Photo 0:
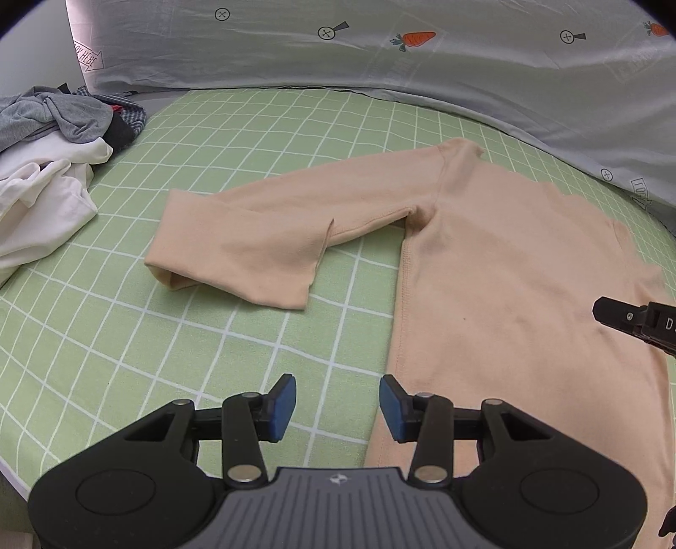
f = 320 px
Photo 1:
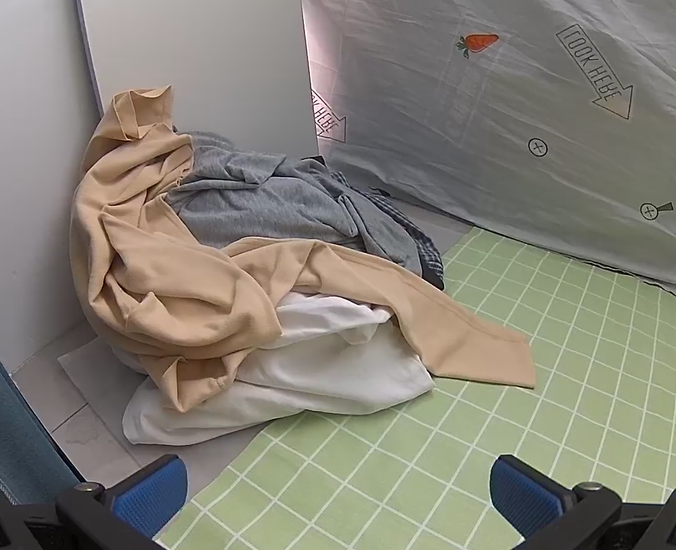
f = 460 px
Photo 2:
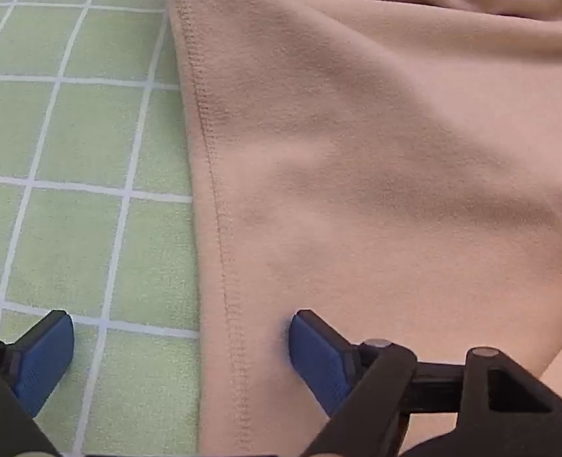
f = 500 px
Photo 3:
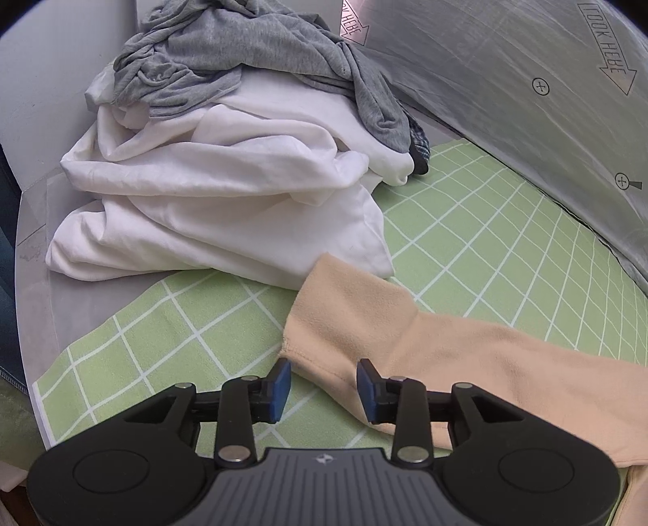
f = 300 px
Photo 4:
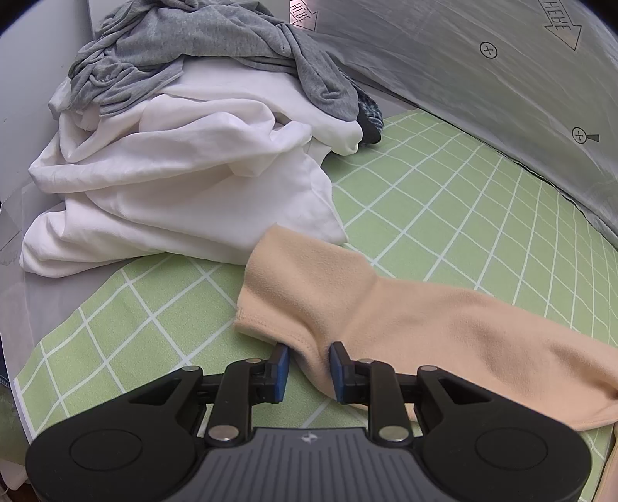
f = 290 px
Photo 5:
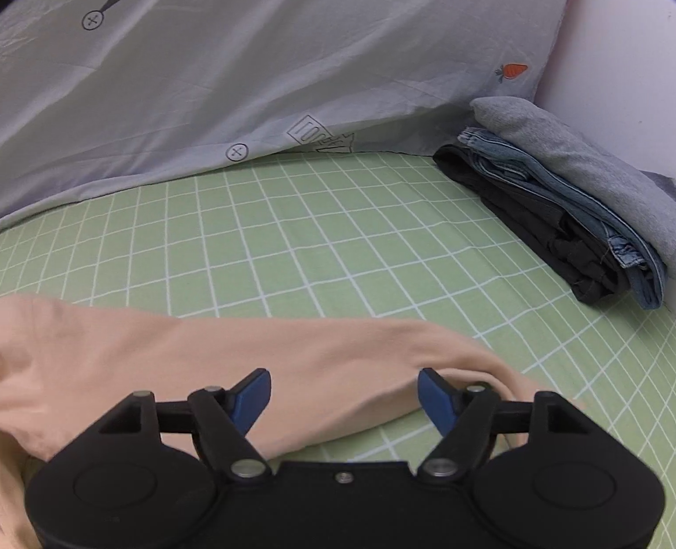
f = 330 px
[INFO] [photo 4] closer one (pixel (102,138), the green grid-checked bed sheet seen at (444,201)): Pixel (102,138)
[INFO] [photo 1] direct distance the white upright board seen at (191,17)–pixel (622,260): 0.722 m
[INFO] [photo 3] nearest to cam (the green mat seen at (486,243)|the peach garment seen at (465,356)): The peach garment
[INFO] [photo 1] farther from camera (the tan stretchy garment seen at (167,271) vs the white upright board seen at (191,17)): The white upright board
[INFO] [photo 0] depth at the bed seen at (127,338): 0.220 m
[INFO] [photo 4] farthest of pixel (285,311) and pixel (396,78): Pixel (396,78)
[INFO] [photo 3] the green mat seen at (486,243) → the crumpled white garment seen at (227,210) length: 0.254 m
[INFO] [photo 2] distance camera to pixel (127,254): 0.163 m
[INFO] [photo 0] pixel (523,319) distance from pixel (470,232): 0.107 m
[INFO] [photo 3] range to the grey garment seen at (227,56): 0.180 m
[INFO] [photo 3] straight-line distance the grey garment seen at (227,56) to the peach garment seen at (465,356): 0.300 m
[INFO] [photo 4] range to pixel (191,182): 0.167 m
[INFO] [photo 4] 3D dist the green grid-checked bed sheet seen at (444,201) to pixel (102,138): 0.330 m
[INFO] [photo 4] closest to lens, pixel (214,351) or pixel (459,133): Pixel (214,351)
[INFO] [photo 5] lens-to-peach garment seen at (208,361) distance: 0.189 m
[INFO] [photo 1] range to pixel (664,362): 0.453 m
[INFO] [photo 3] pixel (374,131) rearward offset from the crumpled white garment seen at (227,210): 0.059 m
